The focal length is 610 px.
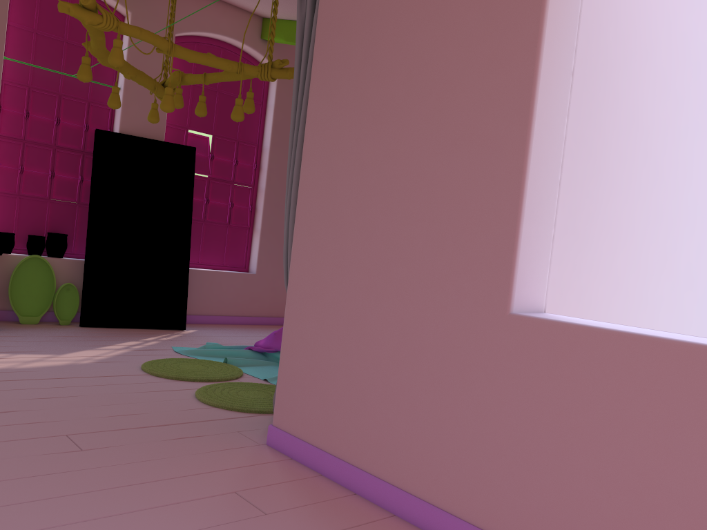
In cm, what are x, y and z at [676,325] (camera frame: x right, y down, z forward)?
(184, 30, 348)

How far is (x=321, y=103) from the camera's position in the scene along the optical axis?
3207 mm

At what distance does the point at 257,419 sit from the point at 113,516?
1.54 metres

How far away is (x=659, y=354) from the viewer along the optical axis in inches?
73.1

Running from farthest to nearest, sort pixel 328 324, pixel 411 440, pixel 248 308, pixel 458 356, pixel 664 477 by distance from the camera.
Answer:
pixel 248 308
pixel 328 324
pixel 411 440
pixel 458 356
pixel 664 477

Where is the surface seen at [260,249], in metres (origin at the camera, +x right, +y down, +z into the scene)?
(-1.28, -0.31, 8.47)

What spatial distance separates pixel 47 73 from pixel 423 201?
5.80 m

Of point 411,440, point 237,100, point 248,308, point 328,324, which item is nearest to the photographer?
point 411,440

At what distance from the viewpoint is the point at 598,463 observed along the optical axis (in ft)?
6.47

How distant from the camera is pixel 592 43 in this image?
261cm

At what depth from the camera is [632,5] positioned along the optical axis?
2.82 meters

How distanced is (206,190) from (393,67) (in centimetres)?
567

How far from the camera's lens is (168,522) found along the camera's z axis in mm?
2294

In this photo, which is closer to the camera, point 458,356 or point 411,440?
point 458,356

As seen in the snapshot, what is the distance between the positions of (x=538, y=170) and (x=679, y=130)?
4.86 feet

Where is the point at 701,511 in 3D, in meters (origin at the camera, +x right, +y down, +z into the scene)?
(0.99, 0.68, 1.74)

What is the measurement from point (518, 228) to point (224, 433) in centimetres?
210

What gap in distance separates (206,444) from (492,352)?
1.71 metres

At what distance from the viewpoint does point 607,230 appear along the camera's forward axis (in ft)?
9.36

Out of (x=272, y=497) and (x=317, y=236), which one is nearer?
(x=272, y=497)

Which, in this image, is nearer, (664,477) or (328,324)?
(664,477)

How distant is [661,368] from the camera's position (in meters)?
1.85

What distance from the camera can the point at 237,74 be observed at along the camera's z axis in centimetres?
463
